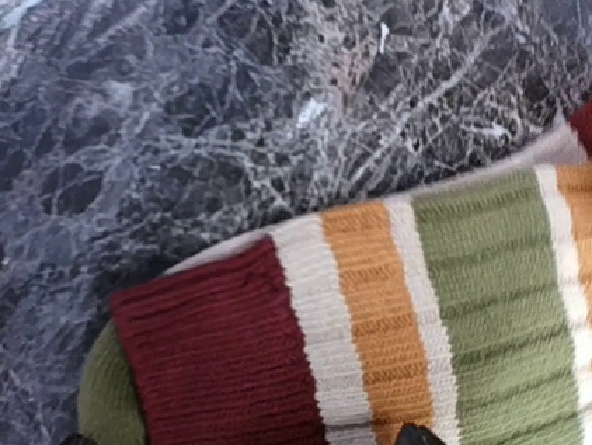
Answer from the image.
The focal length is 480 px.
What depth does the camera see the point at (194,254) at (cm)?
11.9 cm
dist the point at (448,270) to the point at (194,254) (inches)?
2.4 in
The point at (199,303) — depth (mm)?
108 mm
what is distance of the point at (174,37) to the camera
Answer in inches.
4.8 in
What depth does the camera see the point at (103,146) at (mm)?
121 mm
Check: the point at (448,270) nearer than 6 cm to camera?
no
